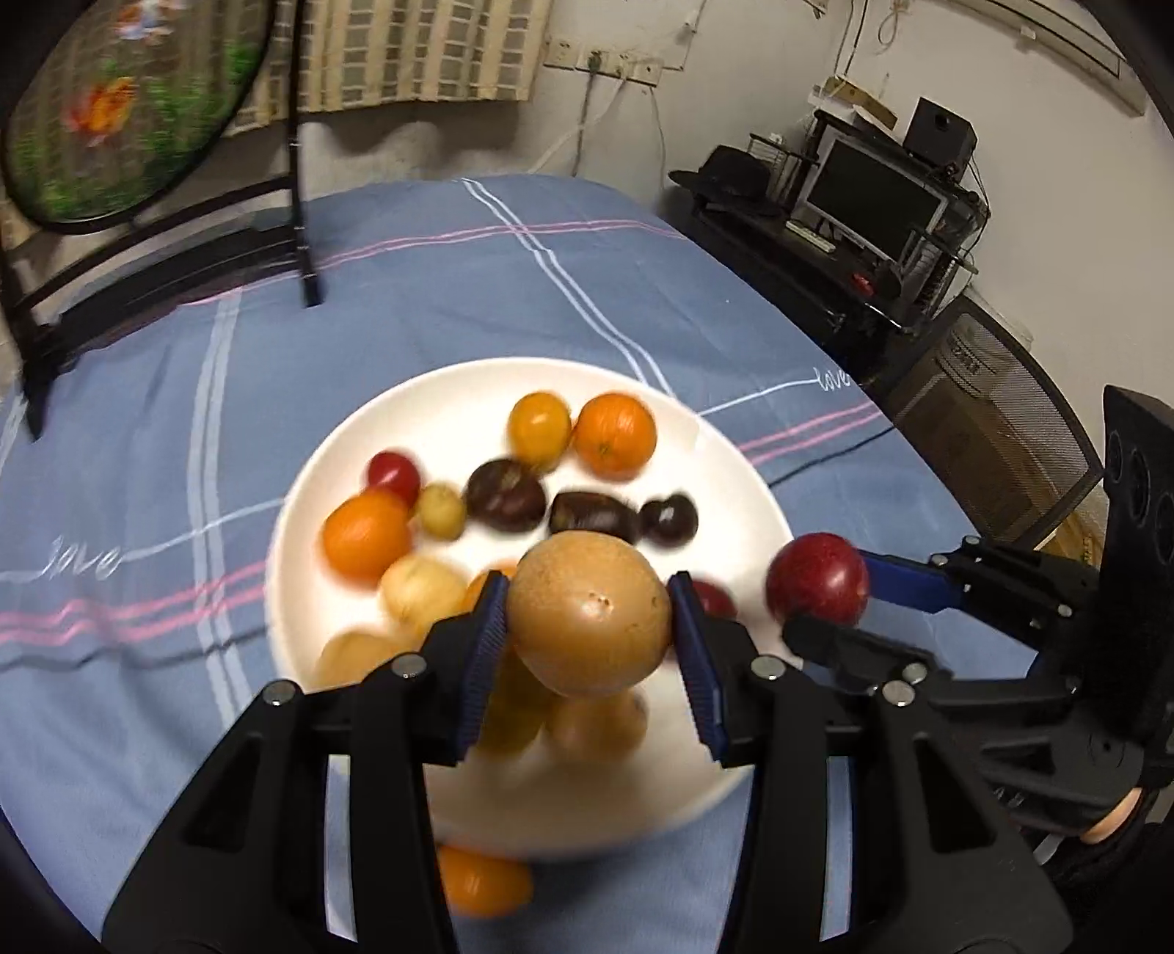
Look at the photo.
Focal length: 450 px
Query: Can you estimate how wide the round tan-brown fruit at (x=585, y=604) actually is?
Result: 40mm
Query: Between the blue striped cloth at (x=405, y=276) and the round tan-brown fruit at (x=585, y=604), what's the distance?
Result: 361mm
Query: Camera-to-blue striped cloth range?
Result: 353mm
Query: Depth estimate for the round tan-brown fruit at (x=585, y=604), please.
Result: 100mm
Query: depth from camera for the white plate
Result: 136mm
